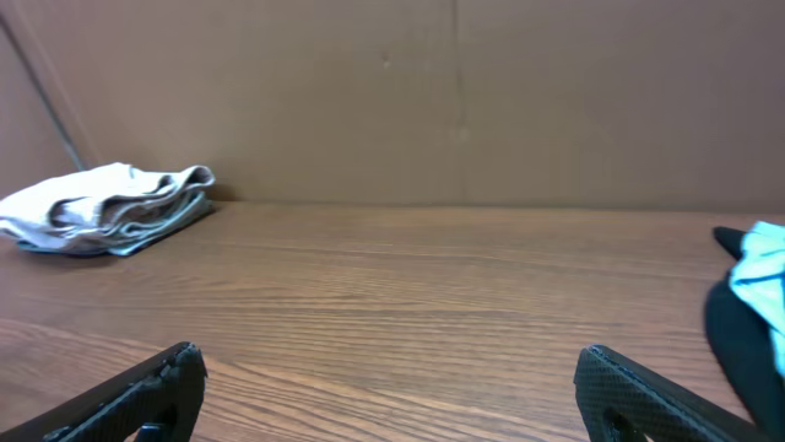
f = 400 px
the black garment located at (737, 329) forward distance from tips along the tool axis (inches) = 7.4
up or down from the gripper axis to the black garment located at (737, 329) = down
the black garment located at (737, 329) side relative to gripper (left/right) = right
